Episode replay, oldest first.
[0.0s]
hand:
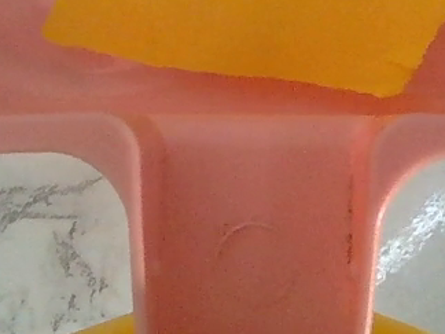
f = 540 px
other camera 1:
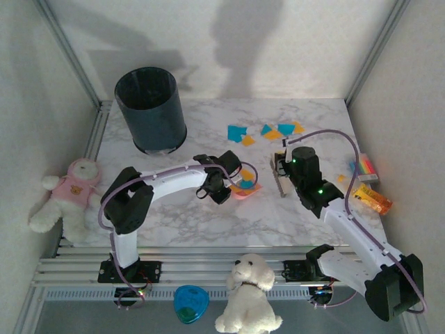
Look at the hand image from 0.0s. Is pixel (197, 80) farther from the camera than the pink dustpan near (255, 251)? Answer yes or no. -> Yes.
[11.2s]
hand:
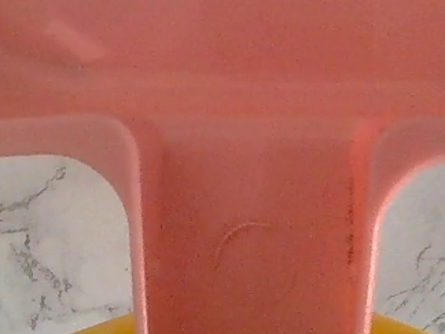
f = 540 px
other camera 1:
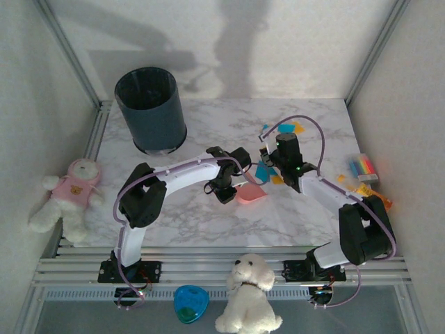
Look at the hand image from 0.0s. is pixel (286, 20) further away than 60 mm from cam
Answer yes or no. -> Yes.
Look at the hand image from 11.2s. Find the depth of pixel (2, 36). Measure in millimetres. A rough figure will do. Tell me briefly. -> Along the camera's viewing axis, pixel (2, 36) is 92 mm out.
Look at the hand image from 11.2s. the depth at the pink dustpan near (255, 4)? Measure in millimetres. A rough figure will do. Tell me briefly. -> The pink dustpan near (255, 4) sits 88 mm from the camera.
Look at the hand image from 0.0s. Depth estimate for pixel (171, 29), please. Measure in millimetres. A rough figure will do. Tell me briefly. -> The camera is separated from pixel (171, 29) by 87 mm.
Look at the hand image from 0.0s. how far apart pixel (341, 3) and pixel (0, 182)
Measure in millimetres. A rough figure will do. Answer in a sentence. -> The actual distance between pixel (341, 3) and pixel (0, 182) is close to 89 mm.
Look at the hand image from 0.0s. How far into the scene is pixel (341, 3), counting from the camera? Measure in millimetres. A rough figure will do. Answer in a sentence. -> From the look of it, pixel (341, 3) is 84 mm from the camera.
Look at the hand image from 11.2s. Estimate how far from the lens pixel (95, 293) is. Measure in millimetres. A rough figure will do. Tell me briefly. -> From the lens, pixel (95, 293) is about 144 mm away.
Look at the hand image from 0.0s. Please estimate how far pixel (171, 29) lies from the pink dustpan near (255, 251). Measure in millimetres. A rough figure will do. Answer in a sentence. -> Measured point to point, pixel (171, 29) and the pink dustpan near (255, 251) are 45 mm apart.
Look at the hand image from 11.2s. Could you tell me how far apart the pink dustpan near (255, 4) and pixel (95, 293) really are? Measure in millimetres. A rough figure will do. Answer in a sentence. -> The real-world distance between the pink dustpan near (255, 4) and pixel (95, 293) is approximately 90 mm.
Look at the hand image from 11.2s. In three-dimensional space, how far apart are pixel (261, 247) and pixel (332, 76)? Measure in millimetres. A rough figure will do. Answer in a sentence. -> In the real scene, pixel (261, 247) and pixel (332, 76) are separated by 42 mm, point to point.
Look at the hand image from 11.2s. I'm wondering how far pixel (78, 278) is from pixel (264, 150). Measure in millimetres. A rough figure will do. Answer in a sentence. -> The real-world distance between pixel (264, 150) and pixel (78, 278) is approximately 101 mm.
